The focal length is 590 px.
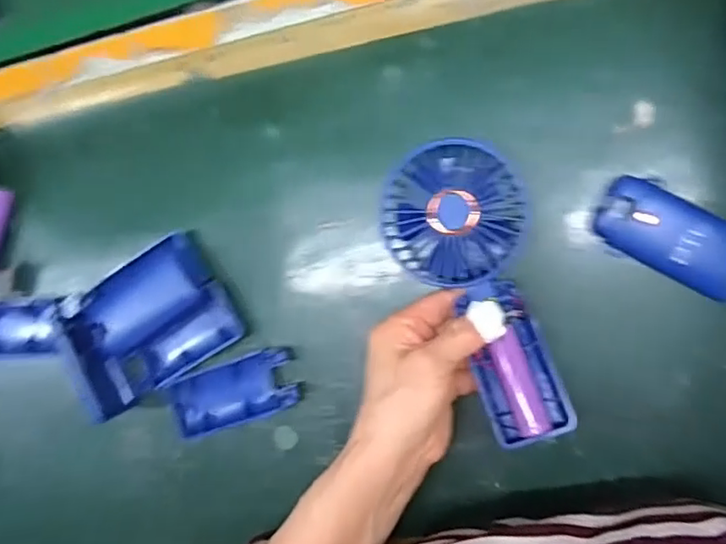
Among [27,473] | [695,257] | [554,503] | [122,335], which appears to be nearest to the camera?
[695,257]

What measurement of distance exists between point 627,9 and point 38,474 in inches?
21.37

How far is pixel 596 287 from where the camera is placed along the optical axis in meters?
0.388

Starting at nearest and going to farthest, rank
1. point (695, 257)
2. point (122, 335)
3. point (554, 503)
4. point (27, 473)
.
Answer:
point (695, 257) < point (554, 503) < point (122, 335) < point (27, 473)

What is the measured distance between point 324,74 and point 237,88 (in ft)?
0.201

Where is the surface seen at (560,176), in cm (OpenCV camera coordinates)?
(12.9, -6.2, 38.8)

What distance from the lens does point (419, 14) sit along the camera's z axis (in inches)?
14.93

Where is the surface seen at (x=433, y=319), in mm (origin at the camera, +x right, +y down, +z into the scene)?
(43, 29, 364)

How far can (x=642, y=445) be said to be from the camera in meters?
0.373

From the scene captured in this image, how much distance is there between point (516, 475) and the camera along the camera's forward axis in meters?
0.391

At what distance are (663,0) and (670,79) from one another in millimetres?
46

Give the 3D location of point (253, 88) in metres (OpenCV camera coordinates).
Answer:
(-0.075, -0.126, 0.405)

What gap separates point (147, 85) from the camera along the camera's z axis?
1.389 ft

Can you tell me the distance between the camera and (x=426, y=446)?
13.18 inches

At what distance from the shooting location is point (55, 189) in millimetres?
450

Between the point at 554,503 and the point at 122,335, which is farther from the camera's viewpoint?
the point at 122,335

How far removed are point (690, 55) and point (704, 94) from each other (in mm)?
25

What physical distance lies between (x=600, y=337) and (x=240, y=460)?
26.8 cm

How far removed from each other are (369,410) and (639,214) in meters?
0.196

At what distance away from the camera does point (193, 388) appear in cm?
43.2

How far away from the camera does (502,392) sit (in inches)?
13.87

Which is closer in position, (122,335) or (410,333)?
(410,333)

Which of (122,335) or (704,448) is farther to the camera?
(122,335)
